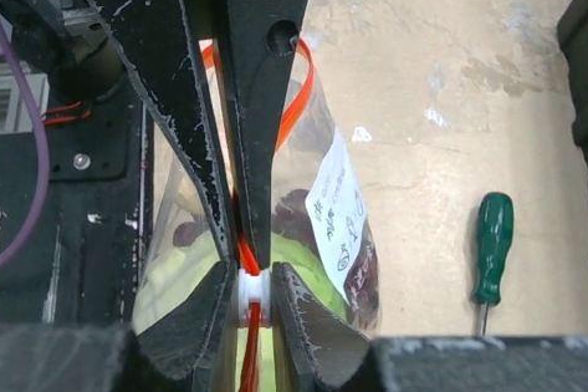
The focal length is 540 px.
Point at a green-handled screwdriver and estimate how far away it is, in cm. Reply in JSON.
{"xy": [496, 204], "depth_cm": 41.4}
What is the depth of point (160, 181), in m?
0.450
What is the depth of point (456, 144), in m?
0.468
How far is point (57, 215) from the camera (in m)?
0.428
